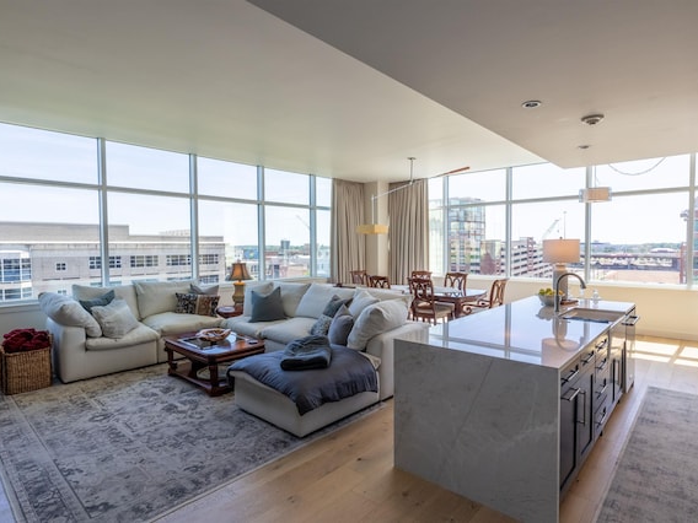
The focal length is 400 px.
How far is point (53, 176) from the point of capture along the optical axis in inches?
209

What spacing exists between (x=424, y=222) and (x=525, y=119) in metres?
5.51

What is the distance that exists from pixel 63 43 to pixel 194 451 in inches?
119

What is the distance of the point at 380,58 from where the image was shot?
7.19 feet

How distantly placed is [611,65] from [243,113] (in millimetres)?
3461

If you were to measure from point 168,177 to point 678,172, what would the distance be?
25.4 feet

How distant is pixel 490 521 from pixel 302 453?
1268mm

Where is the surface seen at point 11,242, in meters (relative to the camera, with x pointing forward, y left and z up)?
(5.04, 4.09, 0.23)

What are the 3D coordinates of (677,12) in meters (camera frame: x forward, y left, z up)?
(1.70, -1.43, 1.08)

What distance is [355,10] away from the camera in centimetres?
173

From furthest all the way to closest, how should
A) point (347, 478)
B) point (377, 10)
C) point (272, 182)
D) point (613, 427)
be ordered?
point (272, 182), point (613, 427), point (347, 478), point (377, 10)

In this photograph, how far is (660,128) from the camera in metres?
3.29

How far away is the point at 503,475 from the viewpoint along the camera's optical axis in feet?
6.78

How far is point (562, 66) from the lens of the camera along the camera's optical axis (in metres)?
2.24

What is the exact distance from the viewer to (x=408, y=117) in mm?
4495

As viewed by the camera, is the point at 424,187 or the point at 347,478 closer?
the point at 347,478

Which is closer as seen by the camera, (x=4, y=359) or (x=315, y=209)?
(x=4, y=359)

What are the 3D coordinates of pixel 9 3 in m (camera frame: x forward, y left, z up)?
(2.47, 2.02, 1.54)

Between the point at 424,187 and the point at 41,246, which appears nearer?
the point at 41,246

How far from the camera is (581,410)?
2.26 metres

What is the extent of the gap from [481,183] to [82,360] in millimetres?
7131

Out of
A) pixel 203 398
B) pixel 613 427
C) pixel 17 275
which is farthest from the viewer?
pixel 17 275

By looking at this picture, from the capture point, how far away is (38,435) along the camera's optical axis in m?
3.12
